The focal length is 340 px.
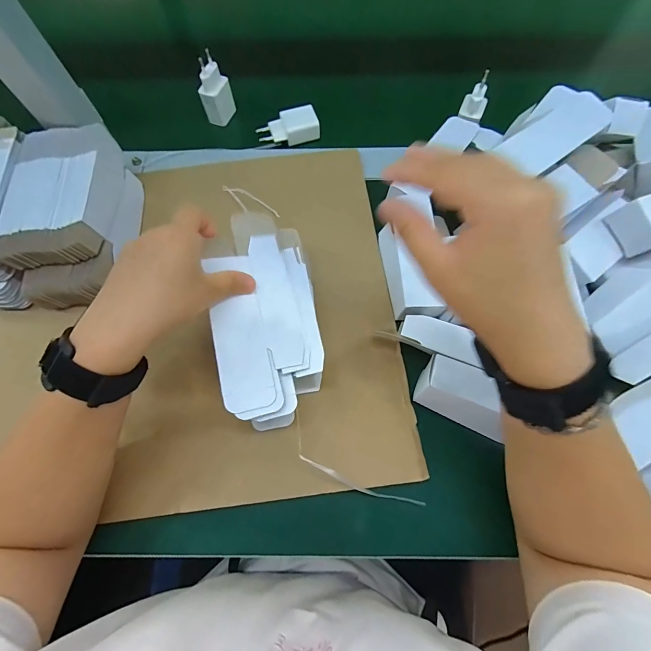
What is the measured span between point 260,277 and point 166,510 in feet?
0.716

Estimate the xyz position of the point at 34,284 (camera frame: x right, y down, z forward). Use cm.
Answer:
(-28.3, -4.0, 33.2)

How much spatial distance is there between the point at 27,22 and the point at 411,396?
1.649 ft

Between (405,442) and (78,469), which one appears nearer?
(78,469)

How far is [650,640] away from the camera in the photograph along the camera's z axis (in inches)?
6.56

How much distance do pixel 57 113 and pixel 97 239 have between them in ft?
0.489

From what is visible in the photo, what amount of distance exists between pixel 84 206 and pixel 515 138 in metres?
0.409

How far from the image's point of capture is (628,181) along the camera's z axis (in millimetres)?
348

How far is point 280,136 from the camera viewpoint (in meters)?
0.450

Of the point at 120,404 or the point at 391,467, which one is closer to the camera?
the point at 120,404

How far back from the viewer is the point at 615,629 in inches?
6.82

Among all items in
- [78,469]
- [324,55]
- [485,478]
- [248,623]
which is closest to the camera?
[248,623]

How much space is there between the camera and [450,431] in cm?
31.1

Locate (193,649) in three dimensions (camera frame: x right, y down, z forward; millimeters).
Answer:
(-69, 169, 178)

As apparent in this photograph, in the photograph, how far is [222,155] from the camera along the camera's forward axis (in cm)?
45.2

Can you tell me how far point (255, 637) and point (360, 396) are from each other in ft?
0.632

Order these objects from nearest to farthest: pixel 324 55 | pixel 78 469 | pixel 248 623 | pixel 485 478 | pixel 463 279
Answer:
pixel 463 279 < pixel 248 623 < pixel 78 469 < pixel 485 478 < pixel 324 55

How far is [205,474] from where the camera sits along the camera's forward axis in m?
0.310

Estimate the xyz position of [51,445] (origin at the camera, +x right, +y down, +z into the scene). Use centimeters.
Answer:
(-17.6, 7.7, 21.9)

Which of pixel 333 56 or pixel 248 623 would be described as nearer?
pixel 248 623

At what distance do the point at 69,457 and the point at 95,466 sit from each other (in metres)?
0.028

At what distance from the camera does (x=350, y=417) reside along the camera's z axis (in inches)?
12.99

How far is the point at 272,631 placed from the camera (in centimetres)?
20.7
